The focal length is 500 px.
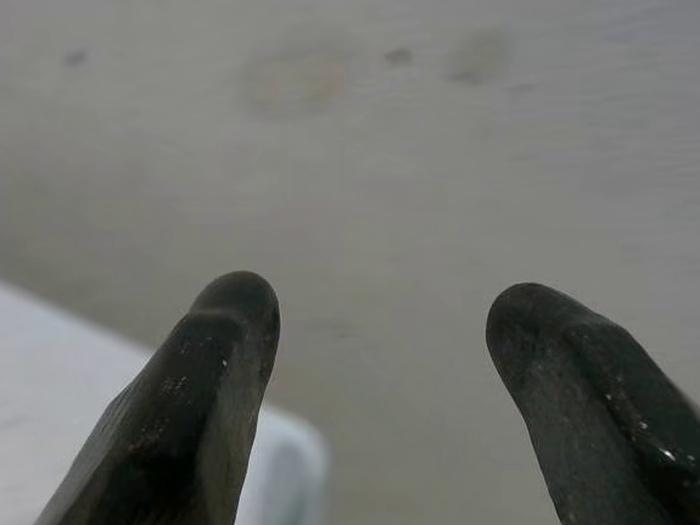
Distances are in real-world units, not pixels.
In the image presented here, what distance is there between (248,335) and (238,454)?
1.8 cm

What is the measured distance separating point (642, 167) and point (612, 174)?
0.013m

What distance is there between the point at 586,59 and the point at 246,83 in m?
0.194

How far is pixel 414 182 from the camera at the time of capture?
295 millimetres

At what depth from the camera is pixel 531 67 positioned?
0.792 ft

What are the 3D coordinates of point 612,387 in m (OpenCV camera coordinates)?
(0.034, 0.016, 0.064)

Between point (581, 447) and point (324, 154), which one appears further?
point (324, 154)

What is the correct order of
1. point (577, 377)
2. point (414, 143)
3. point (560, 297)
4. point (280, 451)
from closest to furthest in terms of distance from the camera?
point (577, 377) < point (560, 297) < point (280, 451) < point (414, 143)

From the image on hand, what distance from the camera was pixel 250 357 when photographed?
0.261ft

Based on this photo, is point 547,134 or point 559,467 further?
point 547,134

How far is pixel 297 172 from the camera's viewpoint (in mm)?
326

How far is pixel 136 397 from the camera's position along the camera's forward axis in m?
0.062

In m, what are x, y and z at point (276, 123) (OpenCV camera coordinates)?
(-0.047, -0.088, 0.315)

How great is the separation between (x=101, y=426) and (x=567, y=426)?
65 millimetres

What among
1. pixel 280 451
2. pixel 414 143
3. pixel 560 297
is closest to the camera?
pixel 560 297

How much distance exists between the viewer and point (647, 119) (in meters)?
0.231

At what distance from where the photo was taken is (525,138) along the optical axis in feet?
0.844

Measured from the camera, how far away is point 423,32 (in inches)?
10.03

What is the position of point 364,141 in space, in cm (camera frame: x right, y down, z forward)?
(0.9, -7.2, 29.6)

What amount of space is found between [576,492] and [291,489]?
0.594 ft

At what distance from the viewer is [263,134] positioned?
1.060 feet

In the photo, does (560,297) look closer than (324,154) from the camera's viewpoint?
Yes
